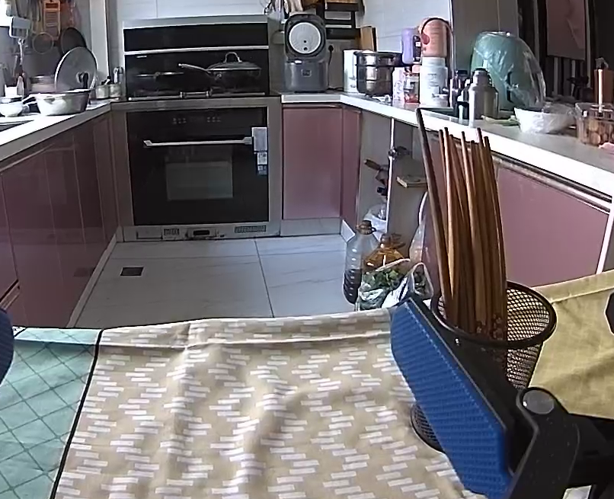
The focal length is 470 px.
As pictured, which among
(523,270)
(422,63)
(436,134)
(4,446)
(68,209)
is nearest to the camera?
(4,446)

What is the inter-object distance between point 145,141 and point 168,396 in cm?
223.2

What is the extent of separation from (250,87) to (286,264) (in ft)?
3.31

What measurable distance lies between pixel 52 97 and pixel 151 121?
2.460 feet

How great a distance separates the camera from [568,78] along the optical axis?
331.4cm

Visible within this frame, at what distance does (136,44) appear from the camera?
2.53 m

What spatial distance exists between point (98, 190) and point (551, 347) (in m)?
2.11

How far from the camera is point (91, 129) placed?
1997 millimetres

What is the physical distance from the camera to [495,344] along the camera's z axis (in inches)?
10.29

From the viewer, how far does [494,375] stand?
0.09m

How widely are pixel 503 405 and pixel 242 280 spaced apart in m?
2.13

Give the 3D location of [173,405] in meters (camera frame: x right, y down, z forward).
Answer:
(-0.096, 0.123, 0.338)

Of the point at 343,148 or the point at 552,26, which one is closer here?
the point at 343,148

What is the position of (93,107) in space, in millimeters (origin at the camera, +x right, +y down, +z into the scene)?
(-981, -648, 1939)

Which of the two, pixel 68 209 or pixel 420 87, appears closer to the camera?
pixel 68 209

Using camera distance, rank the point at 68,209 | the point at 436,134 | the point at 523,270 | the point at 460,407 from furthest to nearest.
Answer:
the point at 68,209, the point at 436,134, the point at 523,270, the point at 460,407

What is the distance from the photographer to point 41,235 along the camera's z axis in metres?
1.31

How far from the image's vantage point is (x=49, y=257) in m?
1.38

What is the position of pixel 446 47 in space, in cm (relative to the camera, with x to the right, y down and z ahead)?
(62.7, -81.2, 180.0)

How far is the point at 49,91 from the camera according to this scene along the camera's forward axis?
6.554 ft

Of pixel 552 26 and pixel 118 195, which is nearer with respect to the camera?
pixel 118 195

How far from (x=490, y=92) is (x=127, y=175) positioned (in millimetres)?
1868

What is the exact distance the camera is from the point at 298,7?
8.710ft
